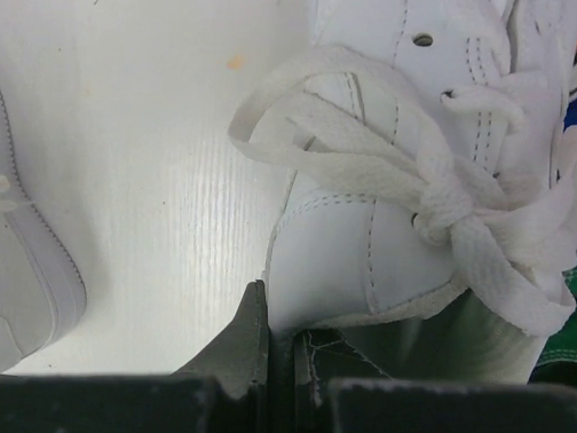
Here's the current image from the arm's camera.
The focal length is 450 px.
Measured point to point, the point at (423, 103) and the white low-top sneaker at (381, 227) are 35 mm apart.
From the lens, the point at (392, 10) is about 124 mm away.
The difference in camera distance, the point at (126, 288) minus the point at (423, 103), is 245 mm.
